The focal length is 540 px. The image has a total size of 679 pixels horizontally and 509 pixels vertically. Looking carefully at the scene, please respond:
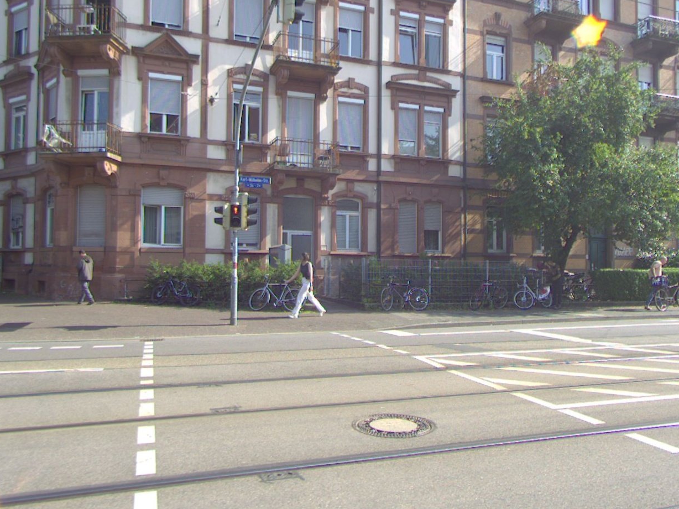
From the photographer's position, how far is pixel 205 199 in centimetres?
1918

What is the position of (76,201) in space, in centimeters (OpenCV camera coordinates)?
(-895, -171, 1830)

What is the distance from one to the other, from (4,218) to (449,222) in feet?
59.0

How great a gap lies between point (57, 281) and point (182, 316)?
23.0ft

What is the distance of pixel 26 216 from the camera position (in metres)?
20.6

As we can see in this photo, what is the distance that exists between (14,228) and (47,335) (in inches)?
553

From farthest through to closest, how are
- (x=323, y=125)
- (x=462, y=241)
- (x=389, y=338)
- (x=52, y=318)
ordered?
1. (x=462, y=241)
2. (x=323, y=125)
3. (x=52, y=318)
4. (x=389, y=338)

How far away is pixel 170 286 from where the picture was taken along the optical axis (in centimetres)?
1732

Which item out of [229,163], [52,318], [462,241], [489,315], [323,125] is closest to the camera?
[52,318]

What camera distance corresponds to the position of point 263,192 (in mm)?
19902

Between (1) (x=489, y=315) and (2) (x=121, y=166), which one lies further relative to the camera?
(2) (x=121, y=166)

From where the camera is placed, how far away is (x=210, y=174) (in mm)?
19238

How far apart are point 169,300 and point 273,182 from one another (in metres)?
5.82

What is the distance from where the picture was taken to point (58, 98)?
717 inches

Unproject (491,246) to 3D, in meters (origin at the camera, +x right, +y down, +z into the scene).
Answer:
(6.60, -0.33, 23.76)

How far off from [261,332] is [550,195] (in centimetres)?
1115

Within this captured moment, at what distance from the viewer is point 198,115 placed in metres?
19.0

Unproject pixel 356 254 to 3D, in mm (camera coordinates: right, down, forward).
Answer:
(523, -3, 17452)

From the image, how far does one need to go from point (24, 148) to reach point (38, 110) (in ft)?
5.94

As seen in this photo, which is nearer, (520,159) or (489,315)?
(489,315)

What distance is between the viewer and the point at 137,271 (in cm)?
1809

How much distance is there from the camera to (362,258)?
17281 millimetres
